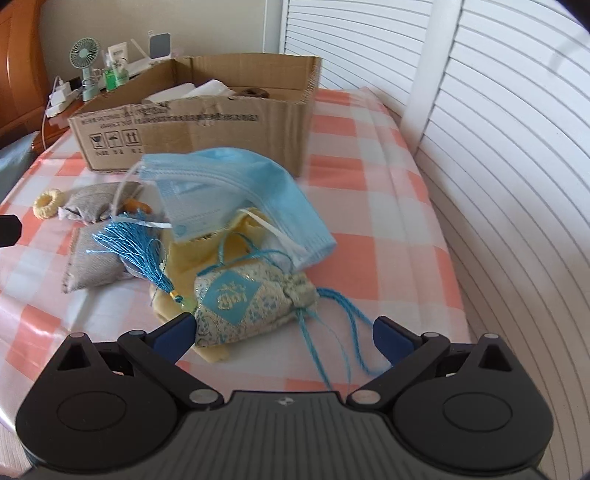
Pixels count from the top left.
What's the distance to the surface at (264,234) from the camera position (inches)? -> 6.8 inches
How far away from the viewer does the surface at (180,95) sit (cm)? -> 32.8 centimetres
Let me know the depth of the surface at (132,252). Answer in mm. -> 163 millimetres
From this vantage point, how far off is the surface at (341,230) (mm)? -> 213 millimetres
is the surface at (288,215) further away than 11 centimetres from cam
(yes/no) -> Yes
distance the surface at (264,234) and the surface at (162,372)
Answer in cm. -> 11.7 centimetres
